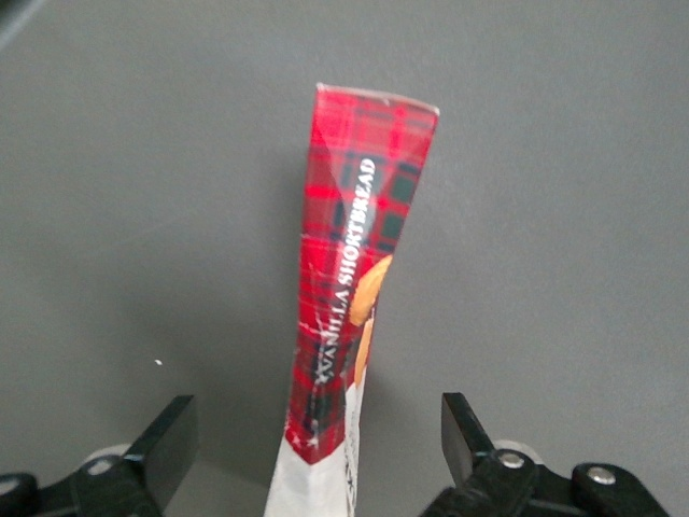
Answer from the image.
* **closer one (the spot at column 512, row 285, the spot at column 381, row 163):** the spot at column 381, row 163
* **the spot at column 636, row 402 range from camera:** 26 cm
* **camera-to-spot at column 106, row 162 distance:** 23 cm
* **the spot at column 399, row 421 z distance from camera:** 26 cm
